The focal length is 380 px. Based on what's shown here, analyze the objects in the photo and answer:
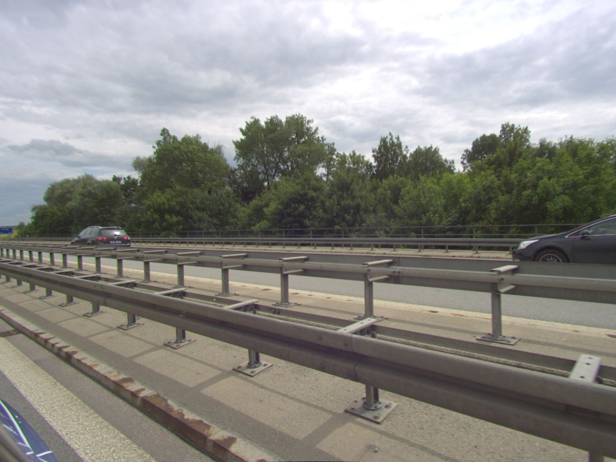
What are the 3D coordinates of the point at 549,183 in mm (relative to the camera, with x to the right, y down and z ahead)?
(13907, -2641, 21747)

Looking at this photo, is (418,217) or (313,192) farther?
(313,192)

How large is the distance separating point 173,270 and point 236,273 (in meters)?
2.24

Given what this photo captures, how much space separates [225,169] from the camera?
68.5m

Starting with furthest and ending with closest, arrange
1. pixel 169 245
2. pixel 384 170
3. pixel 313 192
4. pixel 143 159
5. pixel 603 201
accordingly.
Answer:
pixel 143 159 → pixel 384 170 → pixel 313 192 → pixel 603 201 → pixel 169 245

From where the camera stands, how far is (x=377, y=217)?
35.0 metres

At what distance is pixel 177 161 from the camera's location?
62015mm

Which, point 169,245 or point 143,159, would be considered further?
point 143,159

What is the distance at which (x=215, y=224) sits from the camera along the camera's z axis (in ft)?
188

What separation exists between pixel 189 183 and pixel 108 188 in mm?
15394

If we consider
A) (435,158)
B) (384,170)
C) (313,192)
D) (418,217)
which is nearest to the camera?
(418,217)

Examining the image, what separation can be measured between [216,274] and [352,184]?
26.4m

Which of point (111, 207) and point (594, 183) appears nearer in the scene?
point (594, 183)

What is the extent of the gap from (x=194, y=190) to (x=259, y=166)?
14.5 metres

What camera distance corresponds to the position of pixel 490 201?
86.6 ft

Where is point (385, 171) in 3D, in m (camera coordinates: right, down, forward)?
(10.04, -7.41, 49.32)

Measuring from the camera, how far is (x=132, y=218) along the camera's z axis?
7395 cm

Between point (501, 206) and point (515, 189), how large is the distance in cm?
277

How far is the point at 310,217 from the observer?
115 ft

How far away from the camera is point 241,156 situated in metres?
79.4

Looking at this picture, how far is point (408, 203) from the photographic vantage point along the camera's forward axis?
34239 mm

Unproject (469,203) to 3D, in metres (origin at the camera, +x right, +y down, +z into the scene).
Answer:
(12.32, -2.07, 29.05)

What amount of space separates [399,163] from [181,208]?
3255 cm
